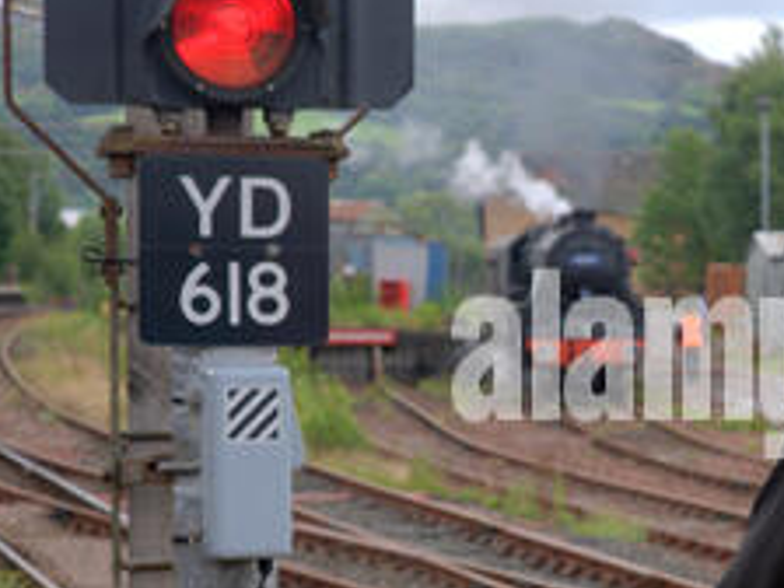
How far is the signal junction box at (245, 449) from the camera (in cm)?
356.6
